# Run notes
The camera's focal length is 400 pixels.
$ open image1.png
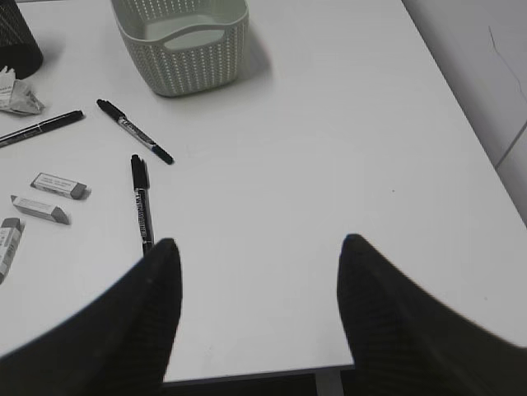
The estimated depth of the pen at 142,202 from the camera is 41.0 cm.
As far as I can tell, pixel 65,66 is 55.4 cm from the camera.
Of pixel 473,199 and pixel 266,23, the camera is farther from pixel 266,23.
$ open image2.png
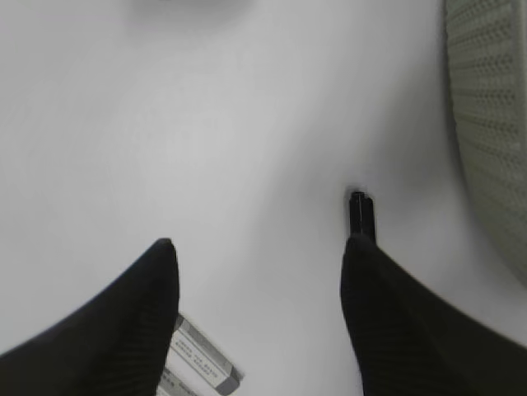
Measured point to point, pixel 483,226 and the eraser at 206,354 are 17.9 cm apart.
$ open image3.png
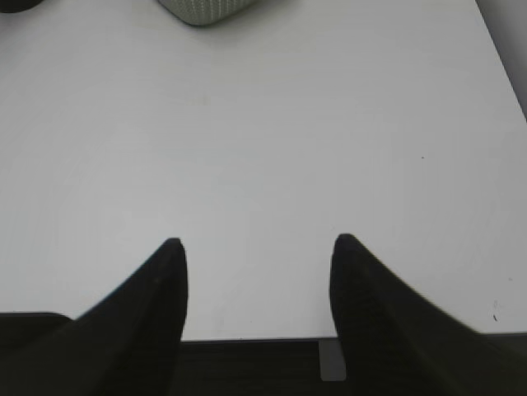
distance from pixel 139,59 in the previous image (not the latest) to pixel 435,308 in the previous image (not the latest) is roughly 19.5 cm
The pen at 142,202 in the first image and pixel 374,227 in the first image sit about 23.3 cm from each other.
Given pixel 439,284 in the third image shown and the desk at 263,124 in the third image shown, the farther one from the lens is the desk at 263,124 in the third image shown.
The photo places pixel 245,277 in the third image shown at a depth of 33.5 cm.
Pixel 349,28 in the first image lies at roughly 59.1 cm from the camera.
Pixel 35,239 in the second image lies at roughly 25.0 cm from the camera.
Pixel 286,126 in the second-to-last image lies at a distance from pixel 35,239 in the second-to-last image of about 16.9 cm.
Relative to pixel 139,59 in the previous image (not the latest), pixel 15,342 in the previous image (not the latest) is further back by 5.0 cm.
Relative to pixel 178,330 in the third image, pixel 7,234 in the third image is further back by 24.6 cm.
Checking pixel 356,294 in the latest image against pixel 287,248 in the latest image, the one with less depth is pixel 356,294 in the latest image.
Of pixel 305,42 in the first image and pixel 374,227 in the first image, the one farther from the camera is pixel 305,42 in the first image.
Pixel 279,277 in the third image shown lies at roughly 33.6 cm from the camera.
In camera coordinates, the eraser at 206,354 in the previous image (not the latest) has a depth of 25.2 cm.
